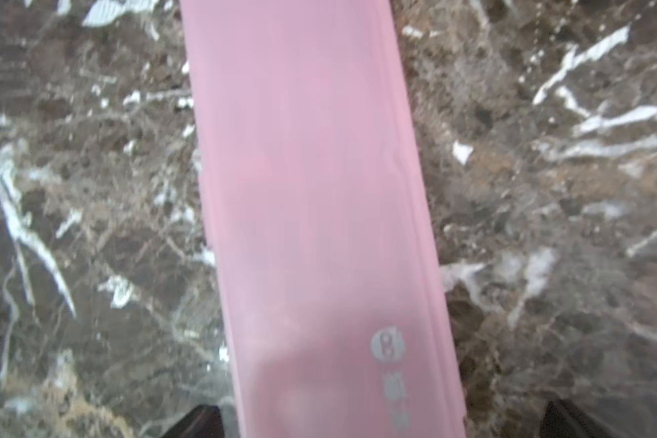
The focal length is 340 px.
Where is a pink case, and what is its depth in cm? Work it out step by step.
Location: (265, 80)
Edge pixels: (213, 248), (428, 212)
Span in the image = √((428 - 213)² + (248 - 212)²) = 218 px
Real span ≈ 8.1 cm
Distance from the camera = focal length × real span / span in the image = 340 × 8.1 / 218 = 12.6 cm
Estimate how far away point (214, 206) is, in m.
0.13
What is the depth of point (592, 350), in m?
0.11
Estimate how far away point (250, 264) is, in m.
0.12
